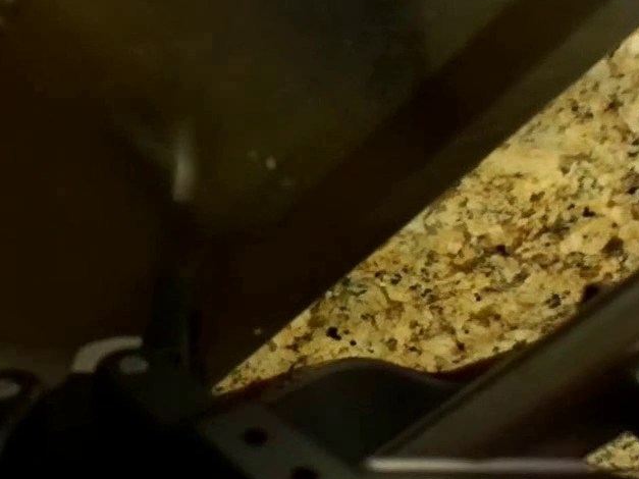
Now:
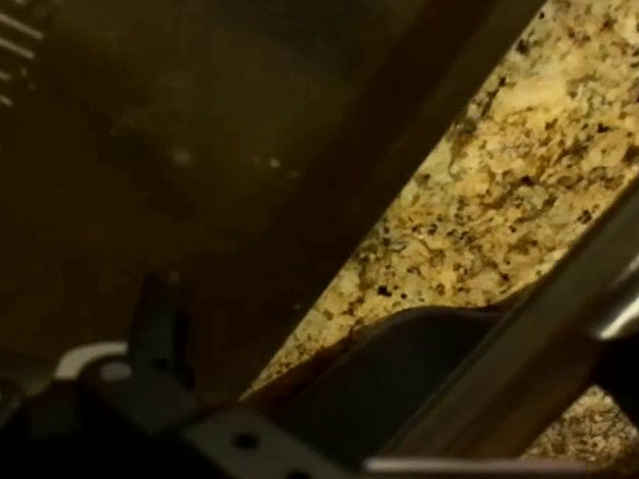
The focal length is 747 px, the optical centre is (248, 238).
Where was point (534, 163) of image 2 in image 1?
[512, 233]
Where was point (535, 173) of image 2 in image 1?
[511, 244]
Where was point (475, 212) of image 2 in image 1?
[442, 271]
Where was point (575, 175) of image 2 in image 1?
[551, 255]
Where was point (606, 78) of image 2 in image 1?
[601, 162]
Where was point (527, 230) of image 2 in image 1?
[492, 302]
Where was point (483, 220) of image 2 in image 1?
[449, 281]
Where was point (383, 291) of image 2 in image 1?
[333, 334]
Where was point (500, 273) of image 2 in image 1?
[457, 341]
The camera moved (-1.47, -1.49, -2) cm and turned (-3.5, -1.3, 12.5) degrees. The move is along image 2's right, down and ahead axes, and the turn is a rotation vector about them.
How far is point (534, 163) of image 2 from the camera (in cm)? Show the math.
Match in image 1: (512, 233)
Lens distortion: small
With the camera's turn undone = (512, 233) rotated by (3.5, 1.3, -12.5) degrees = (520, 128)
Disparity in y = 128 - 163 = -35 px
Pixels from centre = 128 - 238 = -110 px
Depth = (focal length * move down - pixels from centre * move ahead) / disparity = (747 * (-1.49) - (-110) * (-2)) / (-35) = (-1113.03 - 220) / (-35) = -1333.03 / (-35) = 38.1 cm
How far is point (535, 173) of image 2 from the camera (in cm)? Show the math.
Match in image 1: (511, 244)
Lens distortion: small
With the camera's turn undone = (511, 244) rotated by (3.5, 1.3, -12.5) degrees = (521, 139)
Disparity in y = 139 - 173 = -34 px
Pixels from centre = 139 - 238 = -99 px
Depth = (focal length * move down - pixels from centre * move ahead) / disparity = (747 * (-1.49) - (-99) * (-2)) / (-34) = (-1113.03 - 198) / (-34) = -1311.03 / (-34) = 38.6 cm
